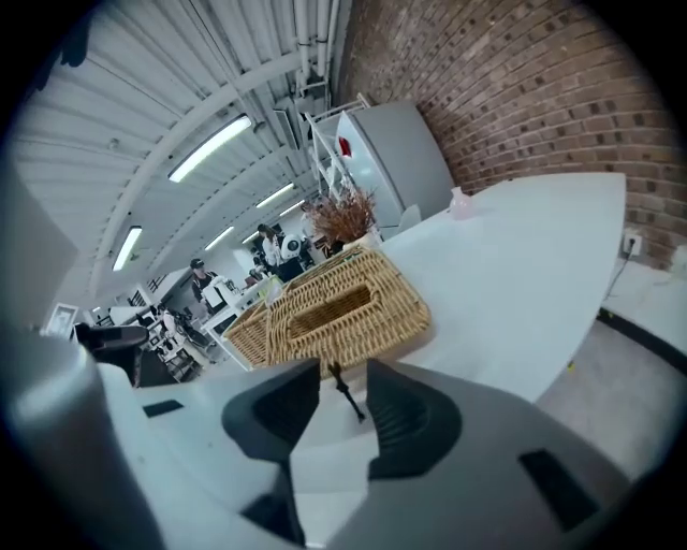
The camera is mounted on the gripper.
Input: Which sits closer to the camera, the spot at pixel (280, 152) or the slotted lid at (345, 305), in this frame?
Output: slotted lid at (345, 305)
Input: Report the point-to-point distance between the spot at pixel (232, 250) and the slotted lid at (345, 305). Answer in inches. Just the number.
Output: 199.7
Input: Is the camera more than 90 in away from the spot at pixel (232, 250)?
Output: Yes.
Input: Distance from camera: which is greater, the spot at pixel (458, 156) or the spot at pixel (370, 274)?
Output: spot at pixel (458, 156)
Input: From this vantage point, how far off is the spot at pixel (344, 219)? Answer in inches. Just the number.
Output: 15.8
